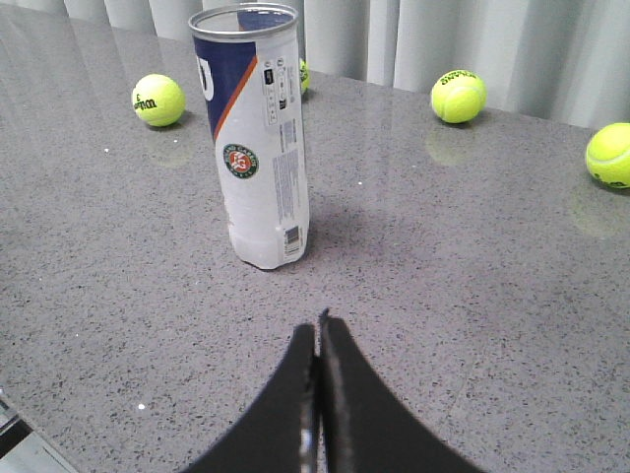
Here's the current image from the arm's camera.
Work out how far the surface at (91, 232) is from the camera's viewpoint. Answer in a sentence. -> Along the camera's viewing axis, the surface at (91, 232) is 19.3 inches out.
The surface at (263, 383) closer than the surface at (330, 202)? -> Yes
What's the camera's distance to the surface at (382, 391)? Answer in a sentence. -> The distance between the lens and the surface at (382, 391) is 3.2 inches.
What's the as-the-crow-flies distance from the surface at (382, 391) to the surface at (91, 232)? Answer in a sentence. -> A string stretched from the surface at (382, 391) to the surface at (91, 232) would measure 18.5 inches.
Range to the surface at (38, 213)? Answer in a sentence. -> The camera's distance to the surface at (38, 213) comes out to 20.5 inches.
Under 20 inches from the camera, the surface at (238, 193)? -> Yes
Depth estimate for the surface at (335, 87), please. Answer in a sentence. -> The surface at (335, 87) appears at a camera distance of 29.9 inches.
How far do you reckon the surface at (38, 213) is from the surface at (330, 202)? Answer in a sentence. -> The distance of the surface at (38, 213) from the surface at (330, 202) is about 12.2 inches.
